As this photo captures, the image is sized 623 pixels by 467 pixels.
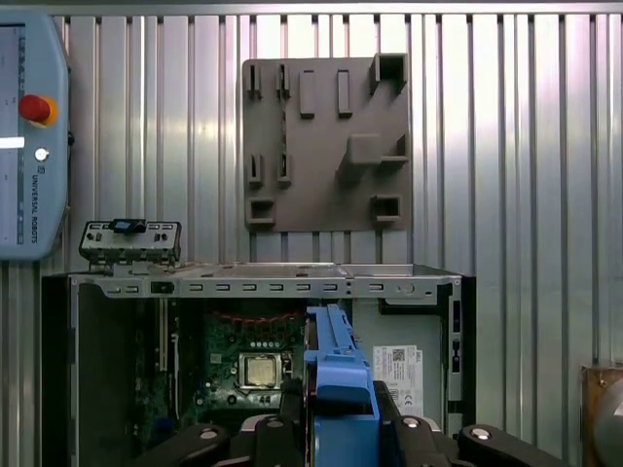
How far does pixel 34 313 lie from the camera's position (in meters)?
0.48

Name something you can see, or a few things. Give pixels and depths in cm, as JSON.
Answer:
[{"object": "teach pendant", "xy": [29, 136], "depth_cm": 44.5}, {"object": "grey fixture plate", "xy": [326, 146], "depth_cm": 47.7}]

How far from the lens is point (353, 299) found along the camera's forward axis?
13.02 inches

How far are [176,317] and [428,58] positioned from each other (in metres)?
0.44

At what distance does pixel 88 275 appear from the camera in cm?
33.2

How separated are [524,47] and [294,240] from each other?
388 mm

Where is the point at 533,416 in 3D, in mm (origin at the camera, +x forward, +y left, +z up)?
(487, -284, -229)

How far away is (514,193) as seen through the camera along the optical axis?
490 mm

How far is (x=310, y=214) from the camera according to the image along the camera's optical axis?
478mm

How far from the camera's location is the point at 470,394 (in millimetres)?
318

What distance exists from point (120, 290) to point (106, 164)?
9.62 inches

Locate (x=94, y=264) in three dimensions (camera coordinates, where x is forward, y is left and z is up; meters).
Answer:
(0.363, 0.206, -0.025)

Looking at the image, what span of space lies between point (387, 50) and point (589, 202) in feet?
1.07

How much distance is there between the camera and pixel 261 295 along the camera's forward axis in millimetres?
315

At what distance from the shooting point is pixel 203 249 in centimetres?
48.7
